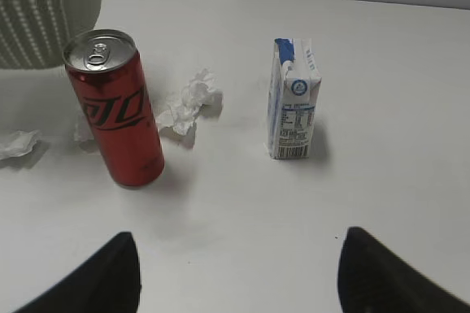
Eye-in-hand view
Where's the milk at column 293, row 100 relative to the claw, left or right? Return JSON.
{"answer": "right"}

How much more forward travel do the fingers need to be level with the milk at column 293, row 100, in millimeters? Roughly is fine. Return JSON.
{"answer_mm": 250}

